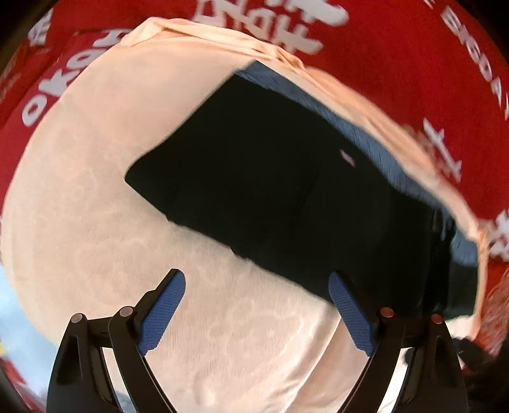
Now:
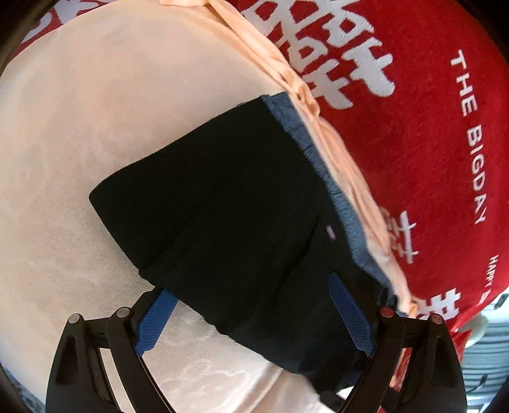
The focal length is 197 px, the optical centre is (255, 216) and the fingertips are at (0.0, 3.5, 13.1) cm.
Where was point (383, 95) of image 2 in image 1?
[340, 22]
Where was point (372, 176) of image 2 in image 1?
[377, 98]
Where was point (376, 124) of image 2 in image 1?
[351, 49]
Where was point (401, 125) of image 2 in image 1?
[373, 39]
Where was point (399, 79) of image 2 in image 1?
[345, 1]
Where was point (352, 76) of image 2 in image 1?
[306, 20]
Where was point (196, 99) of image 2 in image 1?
[187, 97]
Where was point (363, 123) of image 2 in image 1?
[340, 54]
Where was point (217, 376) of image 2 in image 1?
[265, 318]
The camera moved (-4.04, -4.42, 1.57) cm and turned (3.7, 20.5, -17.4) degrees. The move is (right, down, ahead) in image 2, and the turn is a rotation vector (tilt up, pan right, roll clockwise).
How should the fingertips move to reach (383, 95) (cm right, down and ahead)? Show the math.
In image 1: (340, 22)
Lens distortion: too large to triangulate
Depth ≈ 15.8 cm
Right of the camera ≈ 14.5 cm
Down from the camera ≈ -13.7 cm
Offset = (right, down, depth) − fingertips = (14.5, -13.7, 15.8) − (0.0, 3.5, 13.1) = (14.5, -17.2, 2.7) cm
Would closing now pinch that exact spot? no
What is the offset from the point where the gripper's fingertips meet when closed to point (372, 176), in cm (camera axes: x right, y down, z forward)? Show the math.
In image 1: (377, 98)
Lens distortion: too large to triangulate
Depth ≈ 24.3 cm
Right of the camera ≈ 16.6 cm
Down from the camera ≈ -5.7 cm
Offset = (right, down, depth) − fingertips = (16.6, -5.7, 24.3) − (0.0, 3.5, 13.1) = (16.6, -9.2, 11.2) cm
Would closing now pinch that exact spot? no
